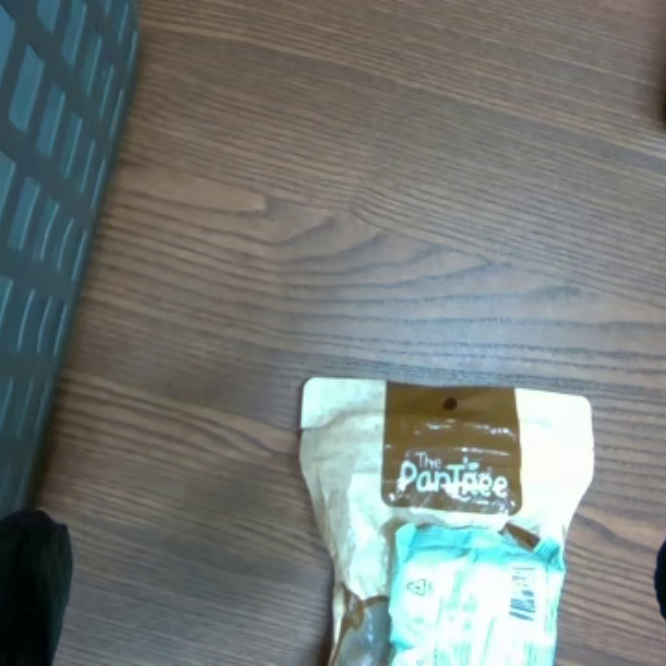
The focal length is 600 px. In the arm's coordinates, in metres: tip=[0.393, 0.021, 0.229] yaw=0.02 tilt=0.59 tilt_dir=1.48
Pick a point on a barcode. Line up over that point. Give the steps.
Barcode: at (524, 572)
Spot straight below the gripper: (316, 453)
Error right in the image ≈ 0.094 m
Error up in the image ≈ -0.051 m
Image right, in the arm's axes = (cos(yaw), sin(yaw)) = (cos(0.02), sin(0.02)) = (1.000, 0.020)
Image up, in the arm's axes = (-sin(yaw), cos(yaw)) = (-0.020, 1.000)
Move = error right * image right + error up * image up = 0.094 * (1.000, 0.020) + (-0.051) * (-0.020, 1.000) = (0.095, -0.049) m
Goal = tip + move = (0.393, 0.021) + (0.095, -0.049) = (0.488, -0.028) m
Distance to move = sqrt(0.095^2 + (-0.049)^2) = 0.107 m
Lined up already (within 0.02 m)? 0.107 >= 0.02, so no
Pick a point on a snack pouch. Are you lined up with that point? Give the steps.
Snack pouch: at (446, 468)
Spot straight below the gripper: (316, 453)
Error right in the image ≈ 0.064 m
Error up in the image ≈ -0.006 m
Image right, in the arm's axes = (cos(yaw), sin(yaw)) = (cos(0.02), sin(0.02)) = (1.000, 0.020)
Image up, in the arm's axes = (-sin(yaw), cos(yaw)) = (-0.020, 1.000)
Move = error right * image right + error up * image up = 0.064 * (1.000, 0.020) + (-0.006) * (-0.020, 1.000) = (0.064, -0.005) m
Goal = tip + move = (0.393, 0.021) + (0.064, -0.005) = (0.457, 0.016) m
Distance to move = sqrt(0.064^2 + (-0.005)^2) = 0.064 m
Lined up (within 0.02 m)? 0.064 >= 0.02, so no
